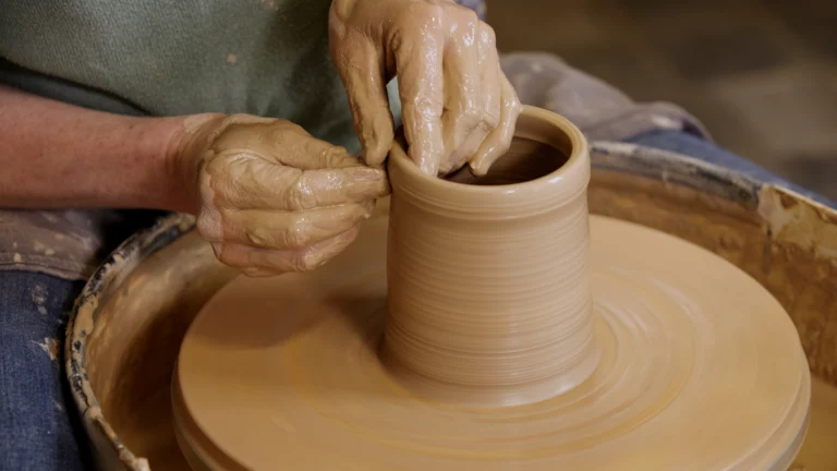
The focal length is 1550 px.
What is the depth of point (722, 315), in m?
0.945
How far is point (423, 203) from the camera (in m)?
0.827
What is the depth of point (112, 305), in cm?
96.9
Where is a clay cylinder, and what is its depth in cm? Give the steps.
Location: (493, 273)
Endpoints: (464, 401), (530, 107)
Size in pixels = sqrt((530 - 464)^2 + (401 - 107)^2) = 301 px
Real size ≈ 16.5 cm
Distance from the camera = focal length * real size / size in pixels = 1550 * 16.5 / 301 = 85.0 cm
